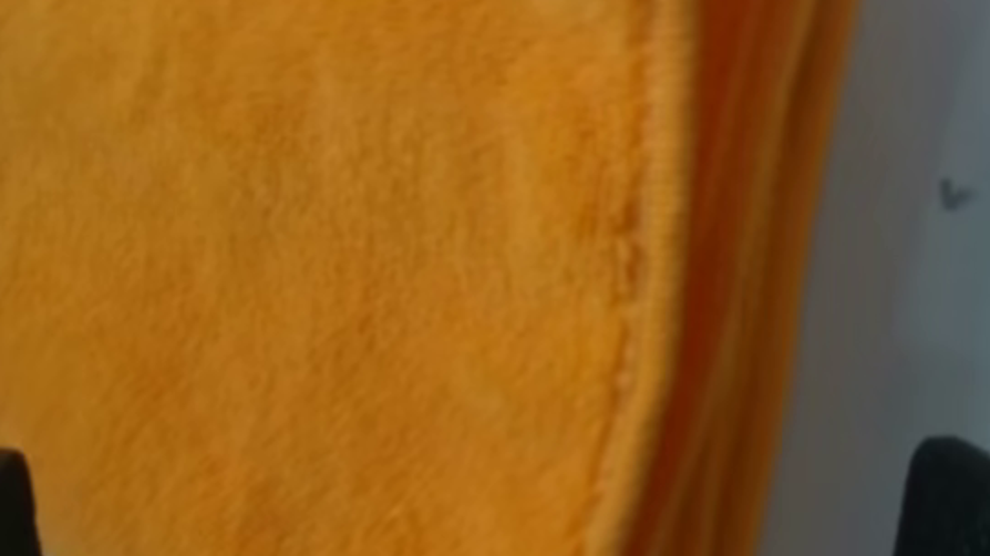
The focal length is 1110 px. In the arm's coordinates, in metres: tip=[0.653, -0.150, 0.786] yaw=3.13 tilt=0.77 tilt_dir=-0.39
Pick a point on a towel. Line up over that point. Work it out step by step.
Towel: at (341, 119)
Going straight down, the gripper lands at: (573, 418)
Gap right in the image ≈ -0.046 m
Gap up in the image ≈ 0.034 m
Image right, in the arm's axes = (cos(yaw), sin(yaw)) = (cos(3.13), sin(3.13)) = (-1.000, 0.012)
Image up, in the arm's axes = (-sin(yaw), cos(yaw)) = (-0.012, -1.000)
Move = gap right × image right + gap up × image up = -0.046 × (-1.000, 0.012) + 0.034 × (-0.012, -1.000) = (0.046, -0.035) m
New position = tip + move = (0.653, -0.150) + (0.046, -0.035) = (0.699, -0.185) m
Length of the move = √(0.046² + (-0.035)²) = 0.058 m
Lined up before moving (within 0.02 m)? 0.058 ≥ 0.02, so no
